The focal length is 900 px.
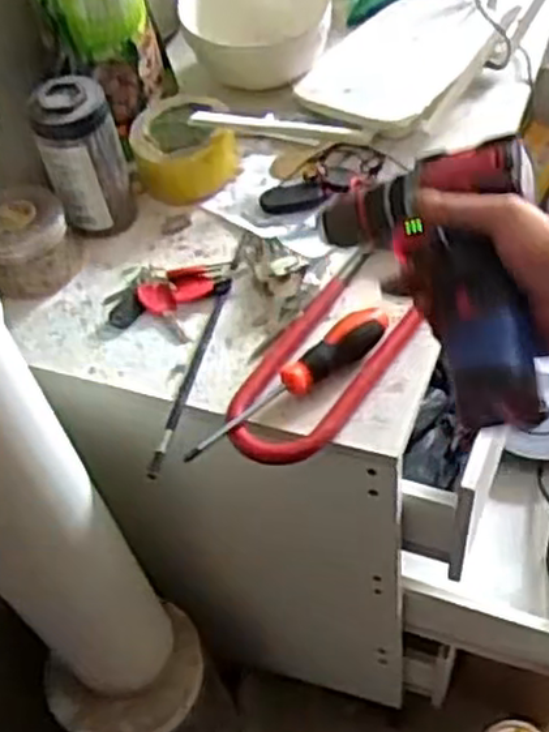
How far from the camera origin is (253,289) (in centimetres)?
78.5

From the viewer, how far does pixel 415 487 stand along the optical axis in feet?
2.49

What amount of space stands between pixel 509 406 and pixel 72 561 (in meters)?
0.43

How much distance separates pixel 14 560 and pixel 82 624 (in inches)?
5.02

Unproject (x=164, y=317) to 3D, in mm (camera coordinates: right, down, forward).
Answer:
(-91, -40, 782)

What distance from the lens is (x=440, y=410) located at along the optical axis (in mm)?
870

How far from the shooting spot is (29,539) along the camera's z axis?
2.436 ft

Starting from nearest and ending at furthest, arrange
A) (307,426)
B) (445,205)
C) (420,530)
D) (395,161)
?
(445,205)
(307,426)
(420,530)
(395,161)

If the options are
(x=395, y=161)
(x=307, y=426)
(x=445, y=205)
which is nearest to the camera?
(x=445, y=205)

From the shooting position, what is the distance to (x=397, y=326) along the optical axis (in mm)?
728

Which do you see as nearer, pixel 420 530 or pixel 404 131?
pixel 420 530

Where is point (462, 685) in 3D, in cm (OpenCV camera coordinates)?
(26.4, 45.0, 123.0)

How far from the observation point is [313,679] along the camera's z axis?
120.0 centimetres

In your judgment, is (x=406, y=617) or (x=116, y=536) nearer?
(x=116, y=536)

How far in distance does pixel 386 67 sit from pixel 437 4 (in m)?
0.14

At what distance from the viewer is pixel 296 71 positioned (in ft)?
3.12

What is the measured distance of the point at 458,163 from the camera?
58.4cm

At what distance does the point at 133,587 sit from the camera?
33.45 inches

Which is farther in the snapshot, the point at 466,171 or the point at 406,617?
the point at 406,617

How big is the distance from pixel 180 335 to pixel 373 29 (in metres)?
0.45

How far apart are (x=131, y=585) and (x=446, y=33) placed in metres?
0.64

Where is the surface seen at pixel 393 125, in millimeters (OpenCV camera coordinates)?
(116, -230, 876)

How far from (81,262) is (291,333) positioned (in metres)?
0.21
